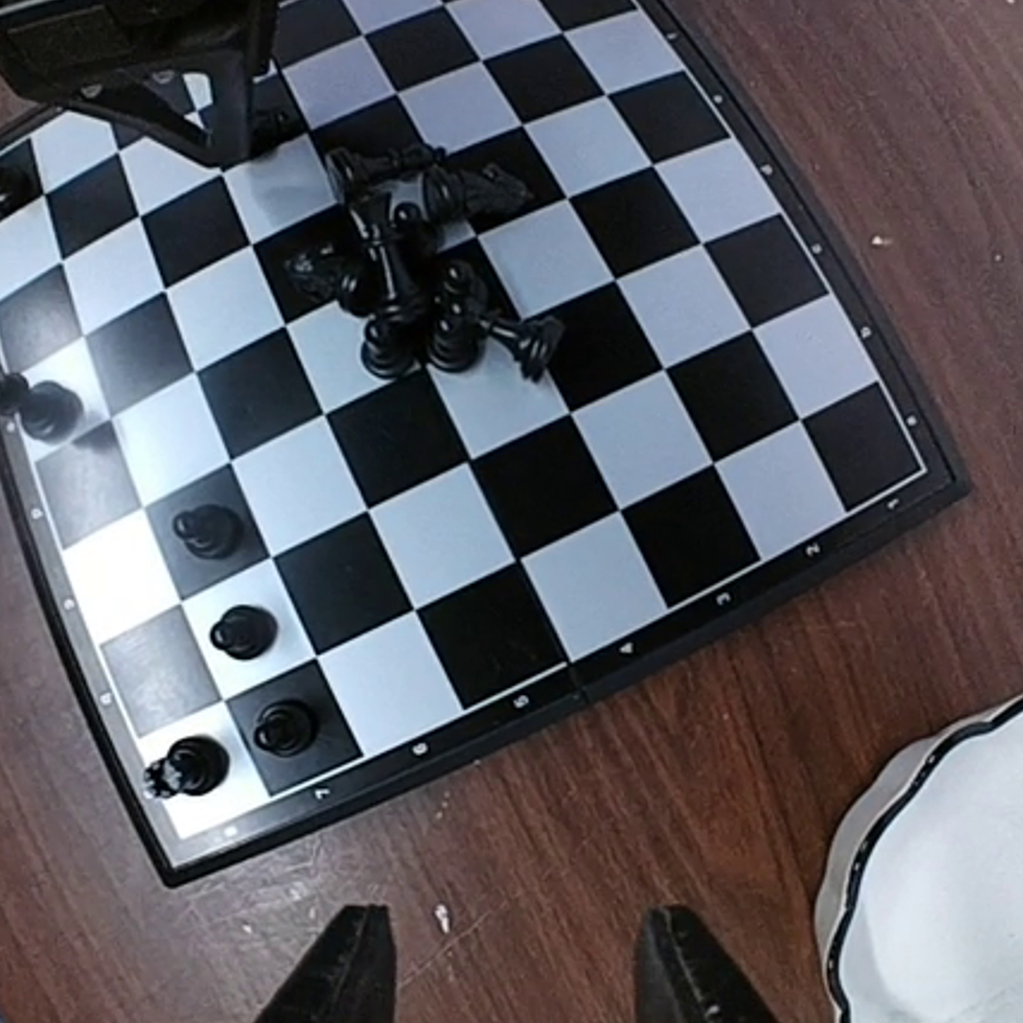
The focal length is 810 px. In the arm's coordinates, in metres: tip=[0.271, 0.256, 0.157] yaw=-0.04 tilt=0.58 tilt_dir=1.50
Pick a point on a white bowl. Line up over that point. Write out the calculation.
White bowl: pixel (1005, 907)
Spot straight below the gripper: (505, 775)
Offset right in the image ≈ 0.174 m
Offset up in the image ≈ -0.062 m
Image right, in the arm's axes = (cos(yaw), sin(yaw)) = (cos(-0.04), sin(-0.04)) = (0.999, -0.040)
Image up, in the arm's axes = (-sin(yaw), cos(yaw)) = (0.040, 0.999)
Move = offset right × image right + offset up × image up = 0.174 × (0.999, -0.040) + (-0.062) × (0.040, 0.999) = (0.171, -0.069) m
Goal = tip + move = (0.271, 0.256) + (0.171, -0.069) = (0.442, 0.187) m
Distance to move = √(0.171² + (-0.069)²) = 0.184 m
Lined up to begin with (within 0.02 m)? 0.184 ≥ 0.02, so no
